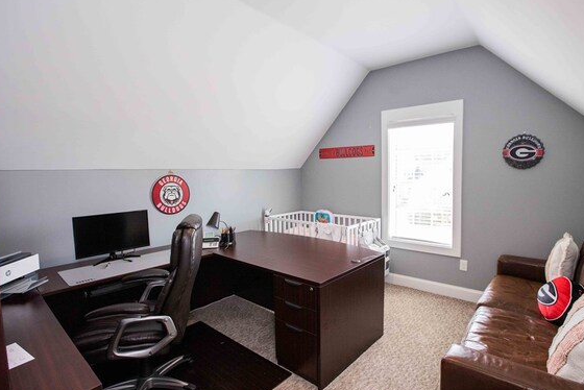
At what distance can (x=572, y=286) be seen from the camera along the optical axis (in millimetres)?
1946

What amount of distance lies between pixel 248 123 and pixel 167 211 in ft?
4.18

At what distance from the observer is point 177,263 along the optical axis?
1.84 m

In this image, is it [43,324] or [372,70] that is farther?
[372,70]

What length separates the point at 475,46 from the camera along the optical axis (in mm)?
3081

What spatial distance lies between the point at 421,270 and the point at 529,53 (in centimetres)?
247

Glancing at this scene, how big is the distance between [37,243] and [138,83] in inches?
59.3

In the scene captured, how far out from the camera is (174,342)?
1.91 m

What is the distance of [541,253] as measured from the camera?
286 centimetres

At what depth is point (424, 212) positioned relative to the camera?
3.65 meters

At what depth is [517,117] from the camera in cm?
290

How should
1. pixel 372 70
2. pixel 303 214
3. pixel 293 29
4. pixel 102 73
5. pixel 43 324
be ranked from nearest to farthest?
pixel 43 324 → pixel 102 73 → pixel 293 29 → pixel 372 70 → pixel 303 214

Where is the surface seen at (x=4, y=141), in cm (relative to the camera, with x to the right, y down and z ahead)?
(-201, -38, 225)

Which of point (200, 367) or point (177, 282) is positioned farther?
point (200, 367)

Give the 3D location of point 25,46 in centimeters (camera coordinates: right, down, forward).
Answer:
(-156, -87, 187)

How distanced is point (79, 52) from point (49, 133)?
718mm

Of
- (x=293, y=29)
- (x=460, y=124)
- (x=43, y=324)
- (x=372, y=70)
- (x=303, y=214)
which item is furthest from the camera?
(x=303, y=214)

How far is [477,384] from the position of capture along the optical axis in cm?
132

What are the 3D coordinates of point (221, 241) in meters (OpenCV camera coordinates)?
(-0.69, 0.46, 3.07)

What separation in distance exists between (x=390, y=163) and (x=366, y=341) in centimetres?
219

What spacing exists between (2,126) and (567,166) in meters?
4.49

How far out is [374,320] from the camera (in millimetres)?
2525

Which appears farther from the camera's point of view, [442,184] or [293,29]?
[442,184]
